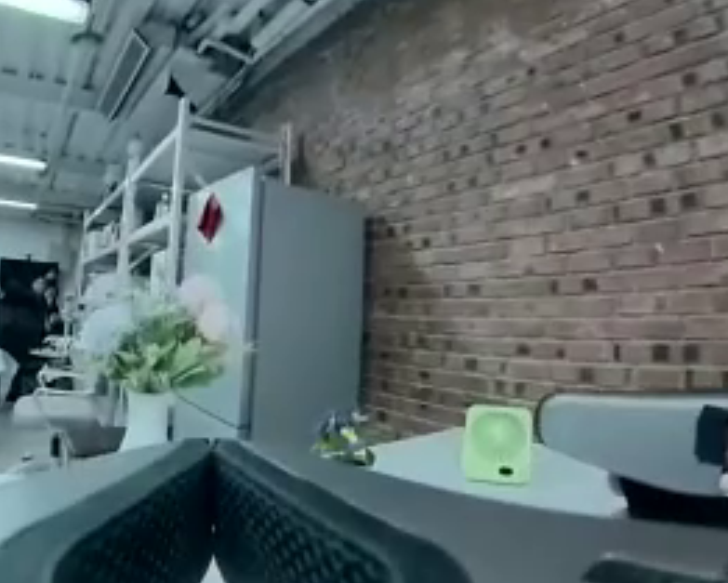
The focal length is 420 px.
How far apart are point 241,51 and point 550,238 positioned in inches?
72.20

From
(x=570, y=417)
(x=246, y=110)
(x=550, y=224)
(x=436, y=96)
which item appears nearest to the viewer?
(x=570, y=417)

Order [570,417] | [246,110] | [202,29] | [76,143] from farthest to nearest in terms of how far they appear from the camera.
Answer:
1. [76,143]
2. [246,110]
3. [202,29]
4. [570,417]

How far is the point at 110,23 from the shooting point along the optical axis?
202.5cm

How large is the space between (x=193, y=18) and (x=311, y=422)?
7.885ft

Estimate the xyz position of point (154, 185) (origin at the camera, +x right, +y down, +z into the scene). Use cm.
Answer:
(-122.1, -62.9, 223.4)

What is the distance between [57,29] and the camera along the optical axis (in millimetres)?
1920

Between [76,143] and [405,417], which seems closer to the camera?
[405,417]

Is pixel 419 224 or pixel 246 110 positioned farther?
pixel 246 110

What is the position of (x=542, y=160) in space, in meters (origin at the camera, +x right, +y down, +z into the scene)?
(0.546, -0.369, 1.266)

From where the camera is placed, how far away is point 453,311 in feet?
4.848

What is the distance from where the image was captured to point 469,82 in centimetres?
141.6

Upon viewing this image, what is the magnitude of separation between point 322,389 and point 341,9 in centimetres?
174.1

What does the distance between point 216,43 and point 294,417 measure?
194.3 centimetres

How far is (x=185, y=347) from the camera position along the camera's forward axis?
488 mm

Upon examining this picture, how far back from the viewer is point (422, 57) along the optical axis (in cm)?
154.3

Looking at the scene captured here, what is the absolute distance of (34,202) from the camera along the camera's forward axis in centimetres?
315.1

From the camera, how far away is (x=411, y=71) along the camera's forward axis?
1.585m

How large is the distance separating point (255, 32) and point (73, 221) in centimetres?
285.9

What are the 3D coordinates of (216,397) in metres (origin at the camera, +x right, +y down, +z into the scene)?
(-0.476, 0.371, 1.360)

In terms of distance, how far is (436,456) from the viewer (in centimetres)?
100.1

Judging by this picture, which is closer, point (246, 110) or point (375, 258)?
point (375, 258)

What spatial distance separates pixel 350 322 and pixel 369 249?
316 millimetres
